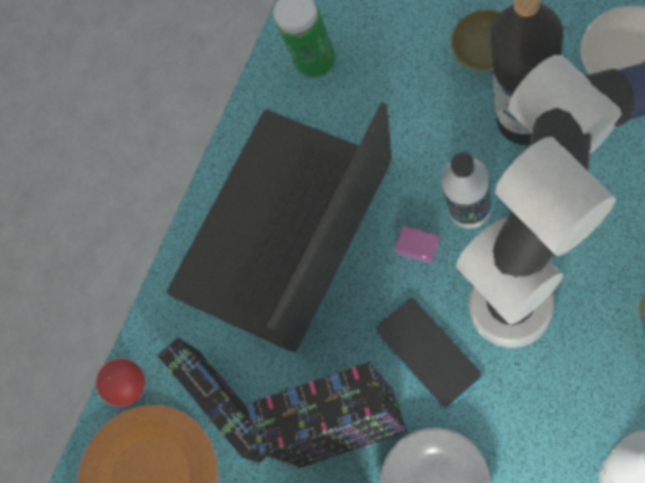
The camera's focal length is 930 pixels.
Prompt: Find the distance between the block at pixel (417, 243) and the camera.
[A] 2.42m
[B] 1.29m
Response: B

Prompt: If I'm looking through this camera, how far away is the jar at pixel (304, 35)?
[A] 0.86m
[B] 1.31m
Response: B

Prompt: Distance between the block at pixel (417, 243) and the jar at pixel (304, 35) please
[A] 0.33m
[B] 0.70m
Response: A

